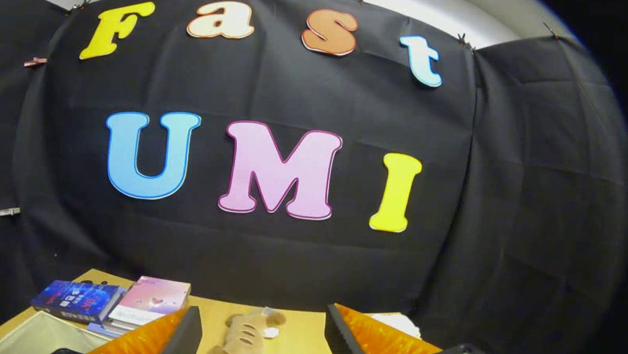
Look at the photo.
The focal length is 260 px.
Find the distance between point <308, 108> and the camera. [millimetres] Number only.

816

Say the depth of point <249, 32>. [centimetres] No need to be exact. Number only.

77

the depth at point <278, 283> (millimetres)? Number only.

804

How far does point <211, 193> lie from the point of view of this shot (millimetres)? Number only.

758

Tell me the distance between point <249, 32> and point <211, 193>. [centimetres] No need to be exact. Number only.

67

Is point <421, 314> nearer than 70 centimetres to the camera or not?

no

